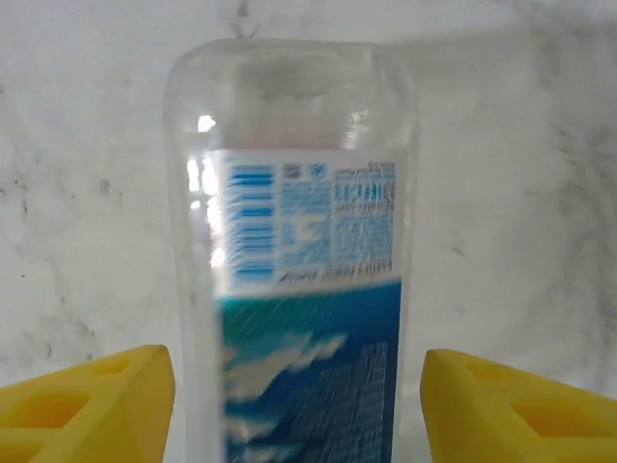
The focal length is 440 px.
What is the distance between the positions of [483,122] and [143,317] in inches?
5.15

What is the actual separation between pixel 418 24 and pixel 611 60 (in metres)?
0.084

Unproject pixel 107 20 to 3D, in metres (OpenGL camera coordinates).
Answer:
(-0.052, 0.054, -0.111)

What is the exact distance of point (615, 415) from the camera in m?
0.066

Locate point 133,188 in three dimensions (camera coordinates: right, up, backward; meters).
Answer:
(-0.050, 0.012, -0.123)

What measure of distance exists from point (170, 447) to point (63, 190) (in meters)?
0.091

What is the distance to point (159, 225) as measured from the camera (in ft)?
0.419

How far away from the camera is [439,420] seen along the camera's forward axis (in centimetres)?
8.5

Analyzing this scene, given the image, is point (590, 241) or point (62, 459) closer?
point (62, 459)

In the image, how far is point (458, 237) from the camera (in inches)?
6.46

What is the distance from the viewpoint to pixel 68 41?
0.109m

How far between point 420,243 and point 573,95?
80 millimetres

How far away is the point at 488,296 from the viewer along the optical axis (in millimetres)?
176

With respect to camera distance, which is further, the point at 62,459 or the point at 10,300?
the point at 10,300

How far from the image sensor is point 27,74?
108mm

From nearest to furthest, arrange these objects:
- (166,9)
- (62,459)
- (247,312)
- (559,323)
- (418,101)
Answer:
1. (62,459)
2. (247,312)
3. (166,9)
4. (418,101)
5. (559,323)

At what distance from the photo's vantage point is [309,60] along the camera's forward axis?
0.129 meters
